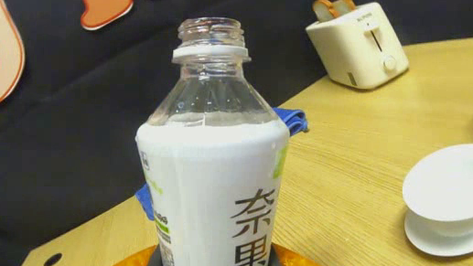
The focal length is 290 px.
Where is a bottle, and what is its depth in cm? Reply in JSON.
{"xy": [214, 135], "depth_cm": 9.0}
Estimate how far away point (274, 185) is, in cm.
10.2
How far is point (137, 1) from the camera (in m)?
0.55
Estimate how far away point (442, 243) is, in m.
0.15
